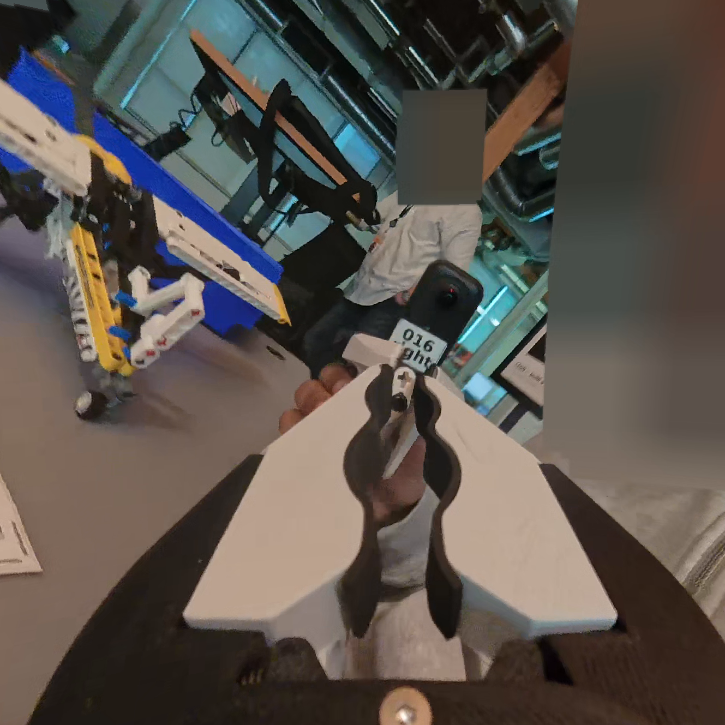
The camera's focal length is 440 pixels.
As the crow flies, the grey table at [115, 516] to the surface at [312, 249] is 83.5 inches.
Measured from the camera, the surface at [510, 643] is 2.2 inches away.
Looking through the camera, the grey table at [115, 516] is about 7.6 inches away.
As the crow flies, the surface at [172, 221] to the surface at [510, 643] is 13.6 inches.
Of the surface at [172, 221] and the surface at [72, 487], the lower depth value goes to the surface at [72, 487].
